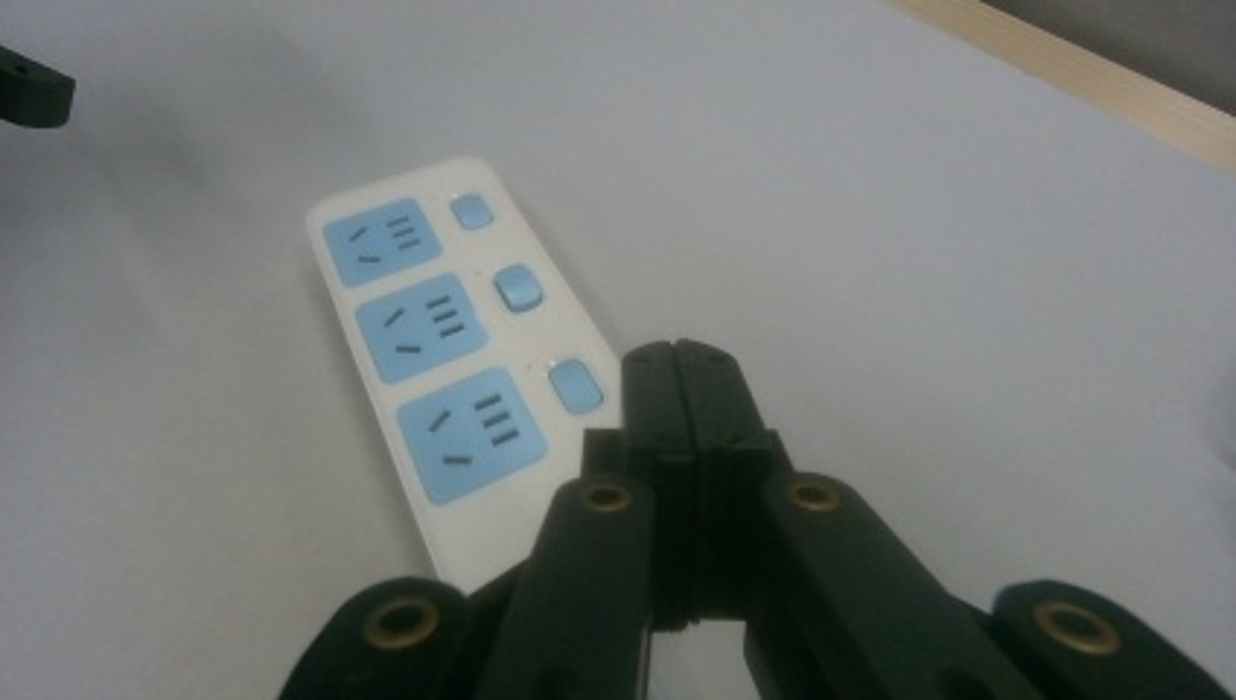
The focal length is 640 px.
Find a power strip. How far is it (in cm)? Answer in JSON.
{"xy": [488, 363], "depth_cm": 19.1}
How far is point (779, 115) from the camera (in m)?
0.31
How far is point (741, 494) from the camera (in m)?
0.08
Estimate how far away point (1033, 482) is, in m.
0.21
